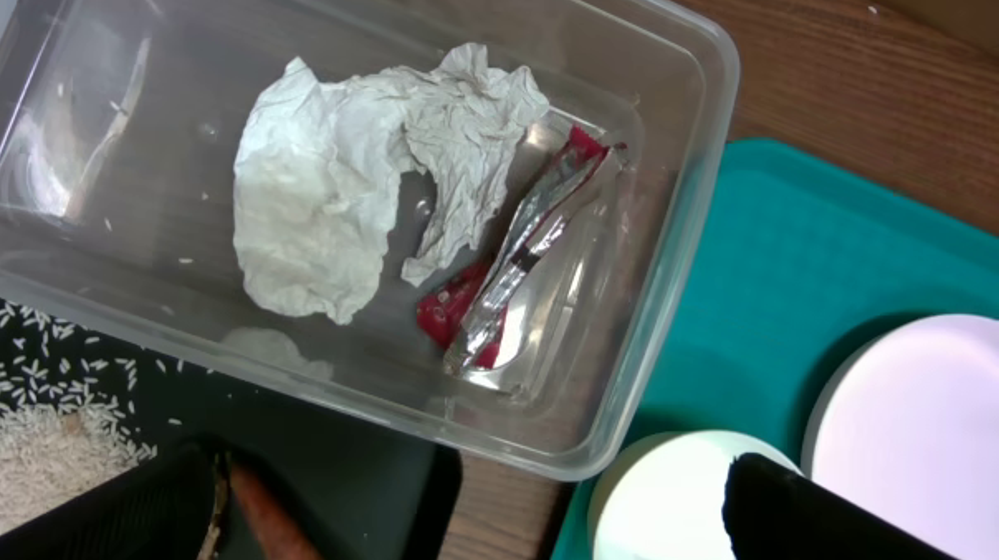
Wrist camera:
How far is the white plate located at (902, 440) from me, looking through this camera?
=> 32.7 cm
For the white plate located at (902, 440), what's the left/right correction for the gripper?
=> right: 26.6 cm
